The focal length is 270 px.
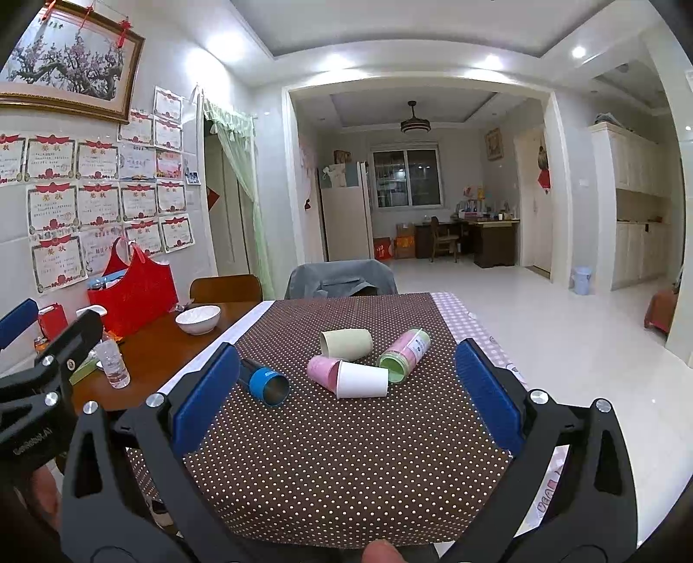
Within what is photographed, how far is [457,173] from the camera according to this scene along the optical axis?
4797 mm

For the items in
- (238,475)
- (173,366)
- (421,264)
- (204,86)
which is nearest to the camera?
(238,475)

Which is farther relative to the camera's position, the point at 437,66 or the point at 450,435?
the point at 437,66

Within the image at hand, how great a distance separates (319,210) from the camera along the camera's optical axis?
4.019 m

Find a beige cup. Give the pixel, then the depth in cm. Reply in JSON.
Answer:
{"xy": [346, 343], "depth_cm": 55.7}

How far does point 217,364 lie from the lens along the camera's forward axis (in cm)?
8.8

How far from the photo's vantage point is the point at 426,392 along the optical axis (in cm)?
43.9

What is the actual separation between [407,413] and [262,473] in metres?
0.251

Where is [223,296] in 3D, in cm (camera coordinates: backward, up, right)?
(-122.2, -14.0, -61.6)

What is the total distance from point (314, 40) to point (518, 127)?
3.141 m

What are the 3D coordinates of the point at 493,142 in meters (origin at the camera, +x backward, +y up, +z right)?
(-3.904, 2.243, 2.621)

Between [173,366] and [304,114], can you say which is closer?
[173,366]

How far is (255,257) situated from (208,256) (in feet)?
3.091

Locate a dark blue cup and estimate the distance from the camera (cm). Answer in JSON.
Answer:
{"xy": [264, 383], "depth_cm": 42.1}

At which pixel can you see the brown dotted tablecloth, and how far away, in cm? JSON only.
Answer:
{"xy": [346, 454], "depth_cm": 31.9}

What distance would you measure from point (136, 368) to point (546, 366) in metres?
2.093

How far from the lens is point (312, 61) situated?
2.012 m

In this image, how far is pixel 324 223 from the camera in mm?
4156

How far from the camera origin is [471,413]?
0.357m

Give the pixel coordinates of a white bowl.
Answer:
(197, 319)

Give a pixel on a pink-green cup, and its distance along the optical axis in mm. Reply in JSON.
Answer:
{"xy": [405, 354], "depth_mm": 477}

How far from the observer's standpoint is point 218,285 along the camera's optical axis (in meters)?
1.244

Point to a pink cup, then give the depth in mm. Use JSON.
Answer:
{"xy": [322, 368], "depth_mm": 470}
